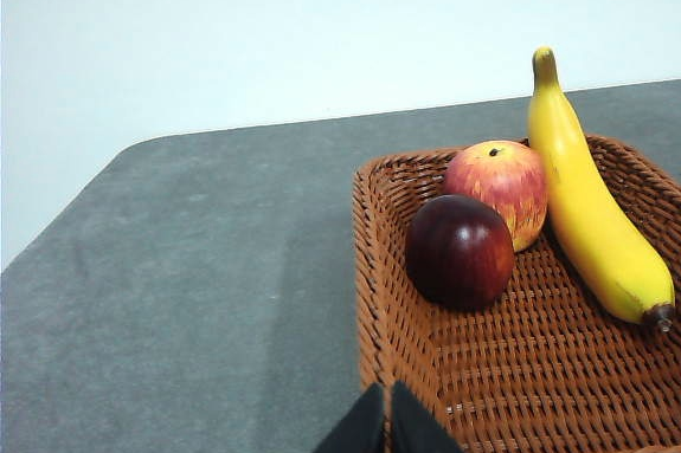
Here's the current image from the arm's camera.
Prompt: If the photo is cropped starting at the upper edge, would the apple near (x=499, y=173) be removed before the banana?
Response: Yes

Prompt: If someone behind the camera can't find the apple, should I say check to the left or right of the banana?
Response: Left

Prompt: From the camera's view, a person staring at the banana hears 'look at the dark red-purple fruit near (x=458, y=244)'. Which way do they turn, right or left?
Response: Left

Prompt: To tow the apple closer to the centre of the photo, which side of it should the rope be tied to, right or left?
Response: Left

